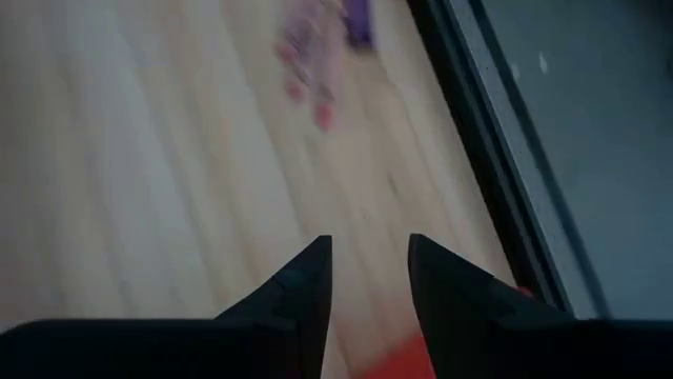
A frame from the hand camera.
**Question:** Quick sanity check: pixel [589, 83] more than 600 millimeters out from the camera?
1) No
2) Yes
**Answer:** 1) No

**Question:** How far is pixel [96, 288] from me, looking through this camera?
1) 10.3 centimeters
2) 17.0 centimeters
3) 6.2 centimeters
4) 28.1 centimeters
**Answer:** 2) 17.0 centimeters

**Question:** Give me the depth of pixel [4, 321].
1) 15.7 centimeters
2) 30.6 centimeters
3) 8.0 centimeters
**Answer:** 1) 15.7 centimeters

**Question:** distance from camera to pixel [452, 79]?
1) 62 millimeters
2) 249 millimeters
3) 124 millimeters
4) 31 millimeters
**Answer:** 2) 249 millimeters

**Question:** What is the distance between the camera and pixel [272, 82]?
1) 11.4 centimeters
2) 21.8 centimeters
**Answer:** 2) 21.8 centimeters

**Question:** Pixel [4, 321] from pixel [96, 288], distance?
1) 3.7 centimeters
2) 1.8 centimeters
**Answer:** 1) 3.7 centimeters

